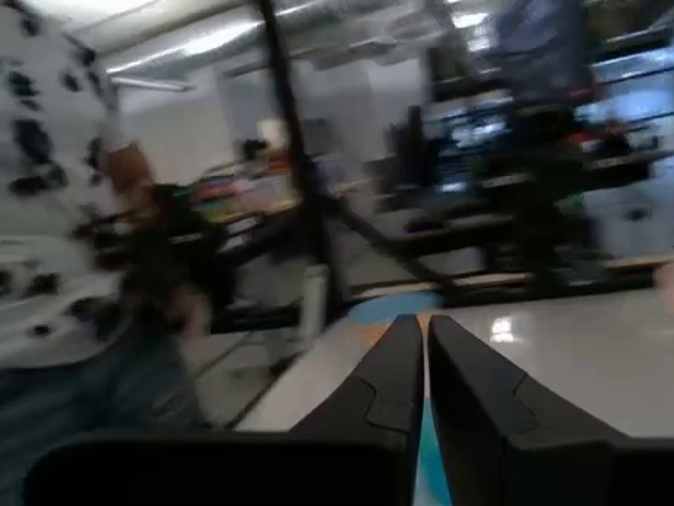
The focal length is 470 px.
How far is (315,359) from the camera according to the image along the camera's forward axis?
695 millimetres

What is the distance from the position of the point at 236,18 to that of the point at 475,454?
14.524 ft

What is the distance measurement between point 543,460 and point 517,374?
0.027 m

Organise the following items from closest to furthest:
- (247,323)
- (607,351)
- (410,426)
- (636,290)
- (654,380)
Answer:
(410,426) < (654,380) < (607,351) < (636,290) < (247,323)

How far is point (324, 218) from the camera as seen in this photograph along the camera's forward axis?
0.786m

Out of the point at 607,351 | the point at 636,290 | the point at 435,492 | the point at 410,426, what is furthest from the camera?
the point at 636,290

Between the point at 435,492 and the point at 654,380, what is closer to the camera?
the point at 435,492

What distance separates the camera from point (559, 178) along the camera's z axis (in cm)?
55.9

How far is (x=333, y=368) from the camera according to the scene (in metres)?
0.651

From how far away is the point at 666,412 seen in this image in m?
0.384

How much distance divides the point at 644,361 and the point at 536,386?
1.663ft

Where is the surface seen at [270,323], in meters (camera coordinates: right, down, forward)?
(-0.121, 0.131, 0.888)

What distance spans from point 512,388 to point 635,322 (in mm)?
604

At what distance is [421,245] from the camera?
3.261 ft

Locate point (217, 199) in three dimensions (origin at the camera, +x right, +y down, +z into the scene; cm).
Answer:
(-53.6, -24.0, 218.0)

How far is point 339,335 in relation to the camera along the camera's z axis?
77.6 cm

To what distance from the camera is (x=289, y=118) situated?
2.532 feet

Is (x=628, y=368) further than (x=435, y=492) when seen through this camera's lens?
Yes

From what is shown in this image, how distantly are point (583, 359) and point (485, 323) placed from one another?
182mm

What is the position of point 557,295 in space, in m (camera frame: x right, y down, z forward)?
(0.340, 0.066, 0.702)

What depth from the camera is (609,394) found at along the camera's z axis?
43.1 centimetres

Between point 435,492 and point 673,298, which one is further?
point 673,298

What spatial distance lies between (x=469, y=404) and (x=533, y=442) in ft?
0.056
